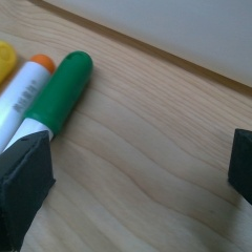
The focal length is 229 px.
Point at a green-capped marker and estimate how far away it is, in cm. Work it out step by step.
Location: (59, 94)
Edge pixels: (38, 94), (69, 113)
Size in pixels = √((69 − 38)² + (113 − 94)²) = 36 px
True size ≈ 1.8 cm
Depth = focal length × true size / size in pixels = 229 × 1.8 / 36 = 11.4 cm
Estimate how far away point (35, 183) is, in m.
0.072
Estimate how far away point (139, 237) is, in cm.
9.0
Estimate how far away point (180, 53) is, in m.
0.127
